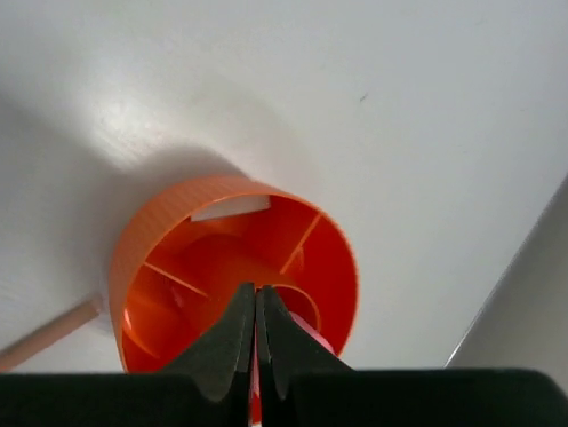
range to the spot at pixel [114, 194] (centimeters): 29.7
range to the spot at pixel [342, 189] (centimeters): 37.9
range to the spot at pixel [333, 48] (centimeters): 34.5
range to the spot at pixel [562, 218] (centimeters): 55.6
range to the spot at pixel [1, 22] (centimeters): 24.8
range to the spot at pixel [74, 148] (centimeters): 28.0
the spot at pixel [63, 99] distance to camera (centimeters): 27.0
